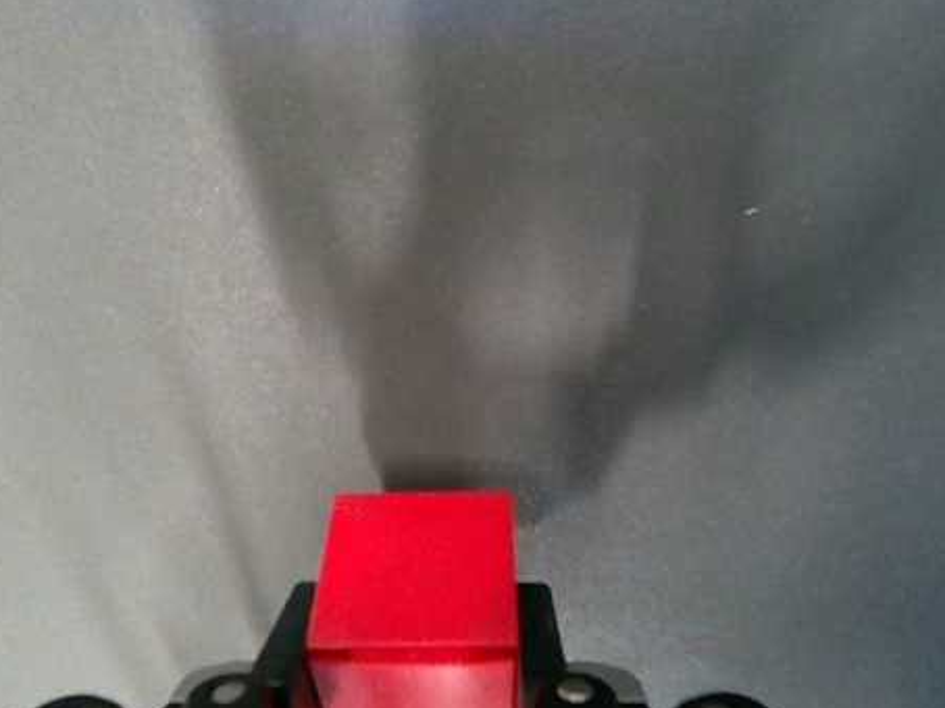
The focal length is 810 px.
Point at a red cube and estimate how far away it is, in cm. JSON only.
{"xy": [413, 621], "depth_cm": 13.1}
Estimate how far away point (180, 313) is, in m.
0.157
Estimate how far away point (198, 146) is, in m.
0.138
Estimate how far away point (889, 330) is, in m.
0.148
